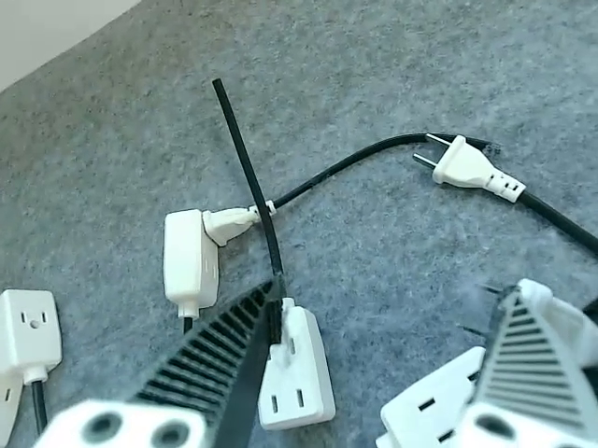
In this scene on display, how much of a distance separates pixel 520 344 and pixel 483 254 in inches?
4.86

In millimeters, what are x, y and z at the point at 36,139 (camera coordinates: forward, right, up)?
(409, -250, 85)

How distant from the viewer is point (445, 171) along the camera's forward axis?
0.755 ft

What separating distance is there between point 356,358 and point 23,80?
19.59 inches

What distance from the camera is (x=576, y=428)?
0.070 metres

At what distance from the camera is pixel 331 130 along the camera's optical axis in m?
0.286

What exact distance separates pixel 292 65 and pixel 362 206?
5.90 inches

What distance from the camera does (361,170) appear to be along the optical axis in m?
0.261

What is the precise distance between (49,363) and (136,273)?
7.5cm

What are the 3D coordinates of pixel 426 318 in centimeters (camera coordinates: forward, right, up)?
(20.4, 6.3, -4.4)

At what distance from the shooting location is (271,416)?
192 millimetres

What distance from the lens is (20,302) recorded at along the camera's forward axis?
0.273 m

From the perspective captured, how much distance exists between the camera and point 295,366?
0.656 ft

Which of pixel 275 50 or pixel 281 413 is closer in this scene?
pixel 281 413

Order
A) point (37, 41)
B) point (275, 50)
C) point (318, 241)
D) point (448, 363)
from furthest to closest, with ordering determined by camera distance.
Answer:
point (37, 41) > point (275, 50) > point (318, 241) > point (448, 363)

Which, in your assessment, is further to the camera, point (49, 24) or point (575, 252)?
point (49, 24)

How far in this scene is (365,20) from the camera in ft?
1.077
